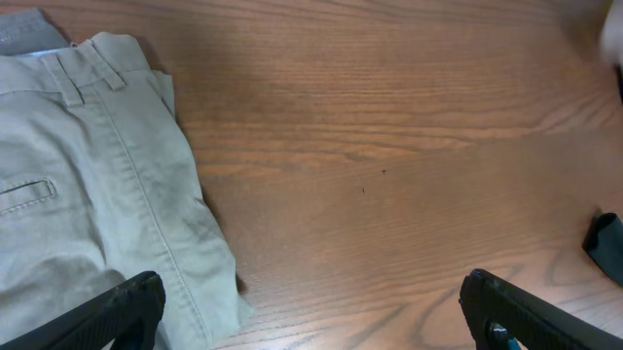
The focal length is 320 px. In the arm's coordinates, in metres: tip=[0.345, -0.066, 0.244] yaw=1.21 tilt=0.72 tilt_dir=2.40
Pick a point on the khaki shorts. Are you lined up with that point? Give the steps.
Khaki shorts: at (107, 219)
Going straight down, the gripper lands at: (236, 253)
Error right in the picture ≈ -0.105 m
Error up in the picture ≈ 0.028 m
Picture right, in the arm's axes = (cos(yaw), sin(yaw)) = (cos(1.21), sin(1.21)) = (0.353, 0.936)
Picture up, in the arm's axes = (-sin(yaw), cos(yaw)) = (-0.936, 0.353)
Move = error right × picture right + error up × picture up = -0.105 × (0.353, 0.936) + 0.028 × (-0.936, 0.353) = (-0.063, -0.088) m
New position = tip + move = (0.345, -0.066) + (-0.063, -0.088) = (0.282, -0.154) m
Length of the move = √((-0.063)² + (-0.088)²) = 0.108 m
Lined up (within 0.02 m)? 0.108 ≥ 0.02, so no
